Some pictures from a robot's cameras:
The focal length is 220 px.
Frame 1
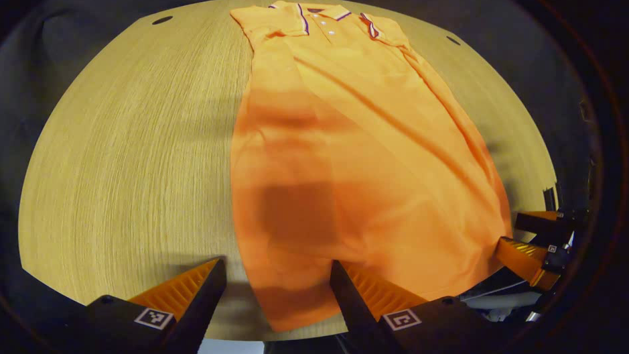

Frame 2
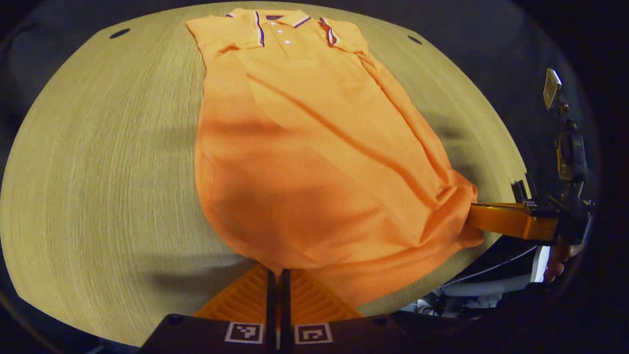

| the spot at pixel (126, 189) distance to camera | 13 centimeters. |
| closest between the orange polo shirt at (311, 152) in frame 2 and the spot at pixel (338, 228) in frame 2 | The spot at pixel (338, 228) in frame 2. |
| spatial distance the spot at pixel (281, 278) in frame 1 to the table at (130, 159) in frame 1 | 18 centimeters. |
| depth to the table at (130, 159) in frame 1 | 15 centimeters. |
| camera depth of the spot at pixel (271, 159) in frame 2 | 18 centimeters. |
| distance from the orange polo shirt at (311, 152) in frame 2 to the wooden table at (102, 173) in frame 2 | 21 centimeters. |
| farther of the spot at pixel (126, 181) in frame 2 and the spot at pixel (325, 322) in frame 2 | The spot at pixel (126, 181) in frame 2. |
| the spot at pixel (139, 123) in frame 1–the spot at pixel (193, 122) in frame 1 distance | 7 centimeters. |
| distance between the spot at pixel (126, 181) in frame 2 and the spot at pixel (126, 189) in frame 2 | 1 centimeter. |
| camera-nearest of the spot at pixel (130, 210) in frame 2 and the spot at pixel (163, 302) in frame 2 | The spot at pixel (163, 302) in frame 2. |
